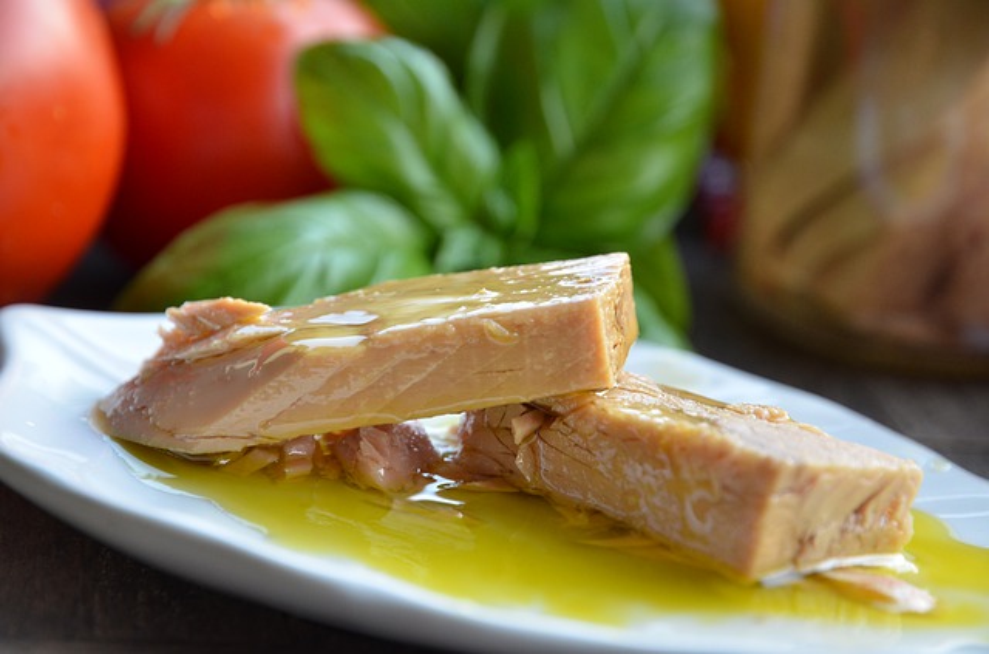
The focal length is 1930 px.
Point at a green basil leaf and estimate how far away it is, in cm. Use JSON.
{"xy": [283, 252], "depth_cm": 38.9}
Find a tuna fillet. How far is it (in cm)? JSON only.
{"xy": [376, 356], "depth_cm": 29.3}
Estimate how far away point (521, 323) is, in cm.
29.2
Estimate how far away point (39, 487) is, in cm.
27.6
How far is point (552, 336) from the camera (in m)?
0.29
